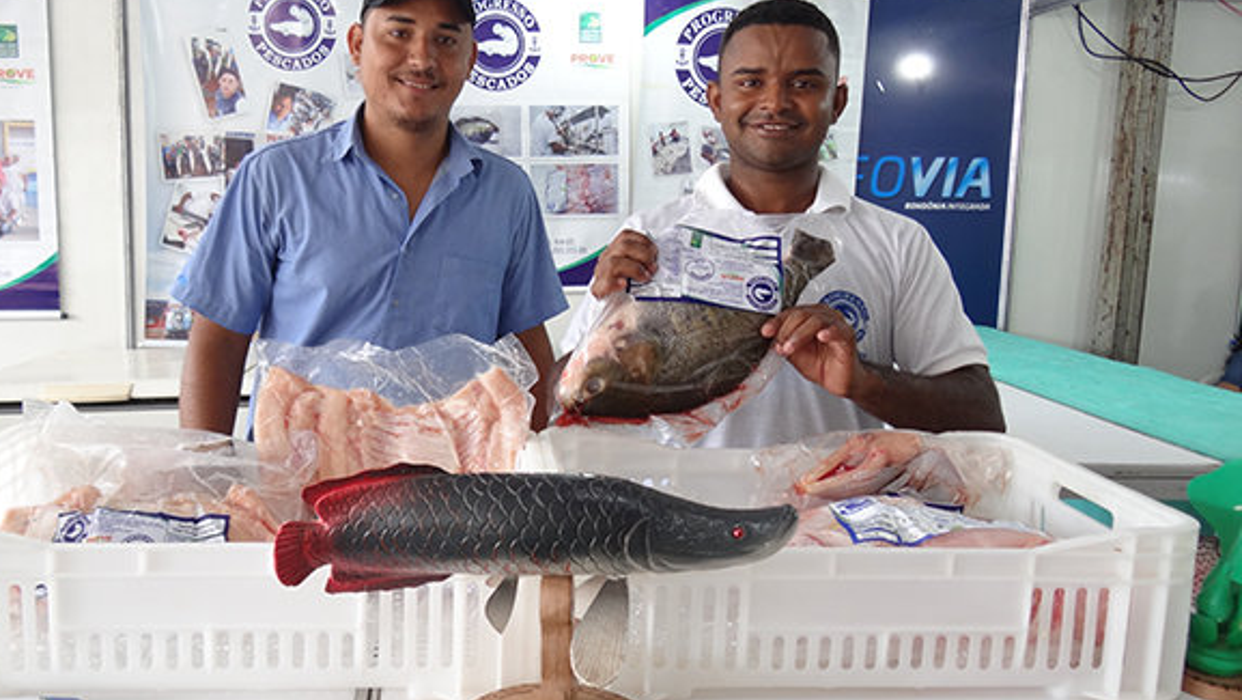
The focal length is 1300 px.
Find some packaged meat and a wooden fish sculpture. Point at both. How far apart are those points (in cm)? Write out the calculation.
Packaged meat: pixel (151, 485), depth ≈ 142.1 cm
Wooden fish sculpture: pixel (509, 530), depth ≈ 103.8 cm
Offset in the image plane ≈ 40.3 cm
Depth offset = 142.1 - 103.8 = 38.3 cm
Straight-line distance = √(offset in the image plane² + depth offset²) = √(40.3² + 38.3²) = 55.6 cm
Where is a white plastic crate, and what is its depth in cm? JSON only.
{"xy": [909, 593], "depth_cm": 128.6}
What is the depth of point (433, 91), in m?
2.042
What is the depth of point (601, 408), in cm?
161.0
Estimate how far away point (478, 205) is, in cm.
217.7
